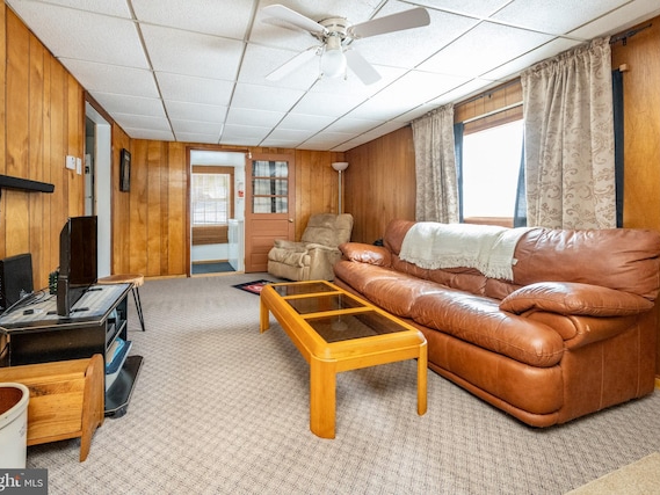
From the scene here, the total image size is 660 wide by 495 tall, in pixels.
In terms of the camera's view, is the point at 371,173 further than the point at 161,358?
Yes

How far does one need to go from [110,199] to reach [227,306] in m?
1.99

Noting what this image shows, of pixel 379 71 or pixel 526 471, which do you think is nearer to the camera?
pixel 526 471

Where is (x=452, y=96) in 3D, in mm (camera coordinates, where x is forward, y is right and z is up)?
(3525, 1248, 1528)

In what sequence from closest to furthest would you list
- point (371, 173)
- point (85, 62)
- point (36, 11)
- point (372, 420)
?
1. point (372, 420)
2. point (36, 11)
3. point (85, 62)
4. point (371, 173)

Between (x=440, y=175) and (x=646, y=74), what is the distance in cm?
193

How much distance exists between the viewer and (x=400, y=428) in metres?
1.70

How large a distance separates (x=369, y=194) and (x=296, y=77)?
2883 millimetres

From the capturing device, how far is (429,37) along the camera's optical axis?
7.55ft

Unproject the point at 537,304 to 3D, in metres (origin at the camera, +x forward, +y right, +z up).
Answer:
(1.74, 1.05, -0.29)

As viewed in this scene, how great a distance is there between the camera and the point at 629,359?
1.82 meters

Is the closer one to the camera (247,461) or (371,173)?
(247,461)

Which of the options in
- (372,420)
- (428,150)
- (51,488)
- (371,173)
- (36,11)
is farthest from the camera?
(371,173)

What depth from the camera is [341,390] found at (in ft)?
6.81

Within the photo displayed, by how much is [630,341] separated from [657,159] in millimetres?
1135

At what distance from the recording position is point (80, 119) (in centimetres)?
330

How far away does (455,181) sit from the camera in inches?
146

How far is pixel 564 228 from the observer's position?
8.09 feet

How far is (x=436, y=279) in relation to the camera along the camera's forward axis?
10.4ft

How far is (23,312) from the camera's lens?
5.89 ft

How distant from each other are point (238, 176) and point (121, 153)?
10.8 ft

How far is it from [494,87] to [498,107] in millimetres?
180

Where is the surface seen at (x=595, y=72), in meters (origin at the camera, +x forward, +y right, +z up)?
(2.29, 1.77, 1.17)
